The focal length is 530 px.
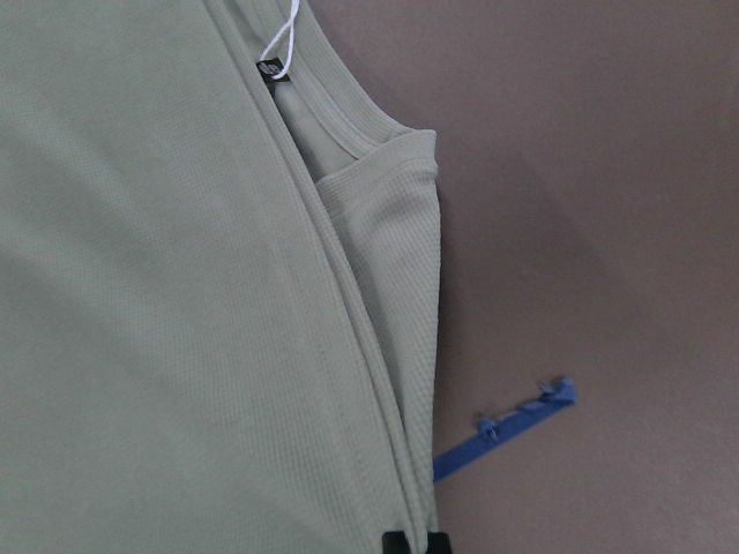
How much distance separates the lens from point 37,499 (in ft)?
0.906

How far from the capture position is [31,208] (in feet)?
0.921

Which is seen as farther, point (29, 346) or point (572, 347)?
point (29, 346)

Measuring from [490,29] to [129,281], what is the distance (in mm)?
225

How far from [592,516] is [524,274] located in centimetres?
11.7

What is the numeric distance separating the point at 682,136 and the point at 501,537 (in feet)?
0.688

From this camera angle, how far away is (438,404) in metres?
0.256

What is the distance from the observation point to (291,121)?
0.270 metres

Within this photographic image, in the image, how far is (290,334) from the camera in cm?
25.2

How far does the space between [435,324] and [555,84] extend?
135 millimetres

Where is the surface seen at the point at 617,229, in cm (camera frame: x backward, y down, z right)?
(-25.6, -2.2, 11.8)

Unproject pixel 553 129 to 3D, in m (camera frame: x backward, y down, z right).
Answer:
(-0.262, -0.071, 0.089)

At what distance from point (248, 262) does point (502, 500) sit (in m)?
0.167

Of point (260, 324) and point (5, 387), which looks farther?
point (5, 387)

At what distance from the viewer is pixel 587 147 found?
0.260m

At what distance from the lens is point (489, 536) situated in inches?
9.87

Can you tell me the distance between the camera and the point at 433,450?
0.255 metres

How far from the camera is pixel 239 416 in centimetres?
25.0

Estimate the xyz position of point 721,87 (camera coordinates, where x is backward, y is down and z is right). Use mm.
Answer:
(-256, -91, 169)

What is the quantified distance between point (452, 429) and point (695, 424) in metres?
0.112
